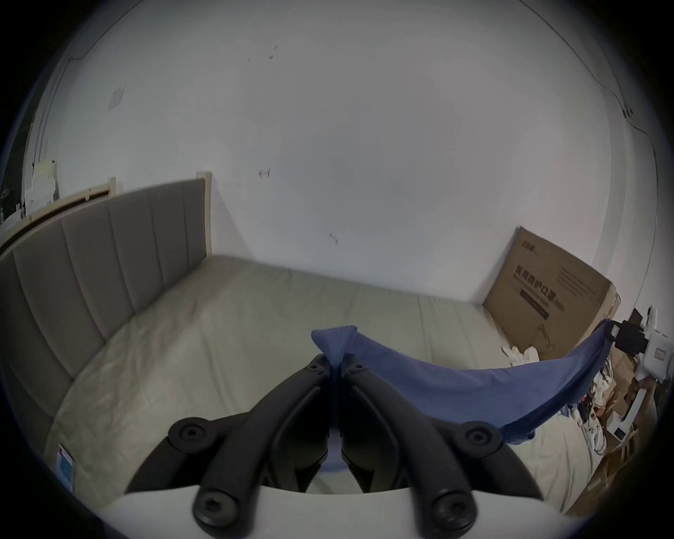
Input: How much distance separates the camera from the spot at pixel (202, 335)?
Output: 436 millimeters
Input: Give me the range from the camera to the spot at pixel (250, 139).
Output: 659 millimeters
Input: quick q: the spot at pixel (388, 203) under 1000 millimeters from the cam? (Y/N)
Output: Y
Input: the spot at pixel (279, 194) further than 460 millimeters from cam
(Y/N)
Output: Y
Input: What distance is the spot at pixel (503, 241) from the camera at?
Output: 799 millimeters
